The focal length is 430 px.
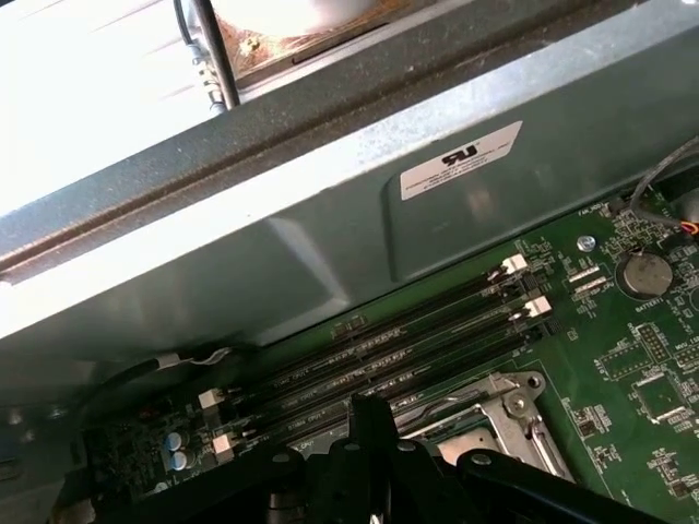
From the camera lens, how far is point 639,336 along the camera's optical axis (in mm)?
193

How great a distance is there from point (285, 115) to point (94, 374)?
135 millimetres

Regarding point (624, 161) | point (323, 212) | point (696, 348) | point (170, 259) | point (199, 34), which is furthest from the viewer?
point (199, 34)

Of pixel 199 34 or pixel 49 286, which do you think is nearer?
pixel 49 286

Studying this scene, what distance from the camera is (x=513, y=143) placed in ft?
0.353

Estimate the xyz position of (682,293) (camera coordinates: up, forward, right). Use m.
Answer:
(-0.010, 0.195, 0.153)

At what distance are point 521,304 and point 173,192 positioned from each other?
0.555 ft

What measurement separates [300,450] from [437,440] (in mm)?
63

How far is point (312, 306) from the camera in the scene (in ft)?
0.603

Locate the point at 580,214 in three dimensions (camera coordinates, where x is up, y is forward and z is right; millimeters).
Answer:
(27, 209, 113)

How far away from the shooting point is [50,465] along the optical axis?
159mm

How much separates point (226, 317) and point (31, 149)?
0.789ft

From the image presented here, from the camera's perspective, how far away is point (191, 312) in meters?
0.135

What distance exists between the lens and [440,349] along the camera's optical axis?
0.201 meters

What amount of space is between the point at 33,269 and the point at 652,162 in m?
0.223

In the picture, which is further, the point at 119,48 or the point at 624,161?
the point at 119,48

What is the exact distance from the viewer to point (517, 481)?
0.096m

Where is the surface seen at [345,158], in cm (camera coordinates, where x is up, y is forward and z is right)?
(1.7, 6.5, 0.0)

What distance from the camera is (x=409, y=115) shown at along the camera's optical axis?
65 millimetres

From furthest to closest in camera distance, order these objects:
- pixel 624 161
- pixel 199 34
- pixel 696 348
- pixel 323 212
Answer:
pixel 199 34
pixel 696 348
pixel 624 161
pixel 323 212

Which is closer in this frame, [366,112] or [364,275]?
[366,112]

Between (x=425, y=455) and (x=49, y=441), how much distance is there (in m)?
0.144

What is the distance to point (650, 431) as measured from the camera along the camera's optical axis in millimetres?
184
